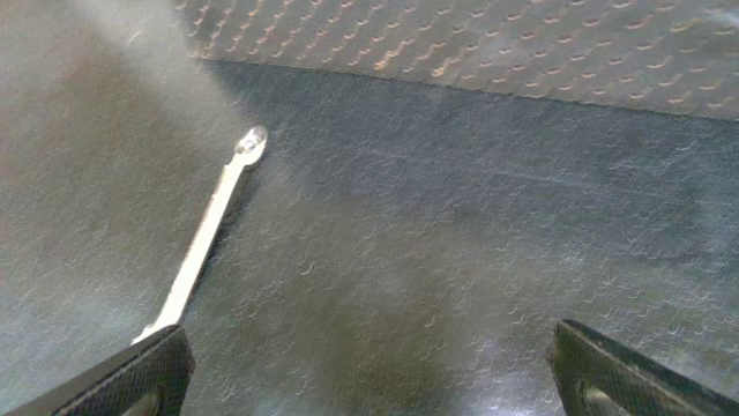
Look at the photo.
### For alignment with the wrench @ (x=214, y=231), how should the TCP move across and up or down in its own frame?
The gripper should go 12.4 centimetres left and 6.9 centimetres down.

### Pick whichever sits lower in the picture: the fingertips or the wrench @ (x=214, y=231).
The fingertips are lower in the picture.

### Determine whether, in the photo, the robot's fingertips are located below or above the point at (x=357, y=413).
In the photo, the robot's fingertips are above the point at (x=357, y=413).

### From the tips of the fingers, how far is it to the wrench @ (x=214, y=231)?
The wrench @ (x=214, y=231) is 22.2 centimetres away.

